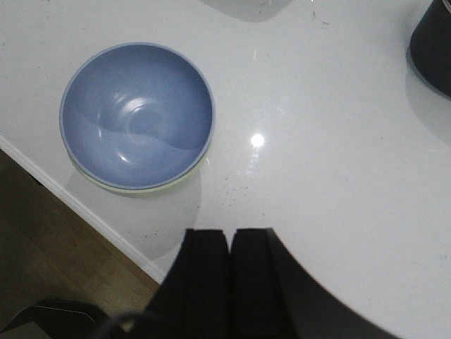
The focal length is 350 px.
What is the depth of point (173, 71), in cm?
34.1
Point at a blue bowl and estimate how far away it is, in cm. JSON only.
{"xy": [137, 111], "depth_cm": 36.3}
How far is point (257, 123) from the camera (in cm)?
40.4
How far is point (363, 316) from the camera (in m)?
0.313
